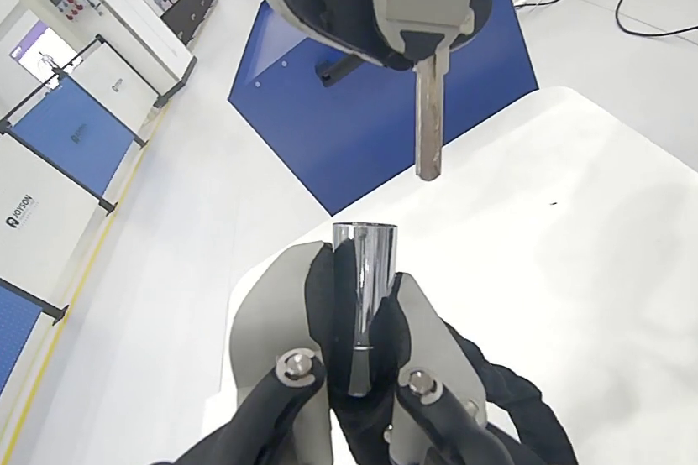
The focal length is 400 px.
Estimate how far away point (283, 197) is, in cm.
216.8
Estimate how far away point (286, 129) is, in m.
0.628
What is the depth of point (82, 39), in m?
5.147
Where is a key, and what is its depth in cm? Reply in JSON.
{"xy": [429, 117], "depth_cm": 10.5}
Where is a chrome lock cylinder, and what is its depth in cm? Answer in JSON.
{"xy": [365, 269], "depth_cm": 11.2}
